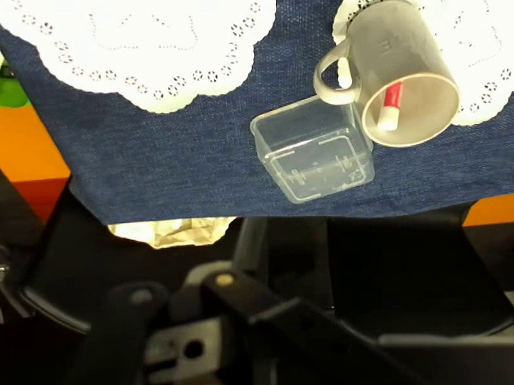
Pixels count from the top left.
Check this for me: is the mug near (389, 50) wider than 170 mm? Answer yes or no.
No.

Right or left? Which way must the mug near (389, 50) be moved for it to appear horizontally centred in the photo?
Left.

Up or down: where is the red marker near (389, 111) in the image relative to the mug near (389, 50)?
Down.

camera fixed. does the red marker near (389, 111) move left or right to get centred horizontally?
Left.

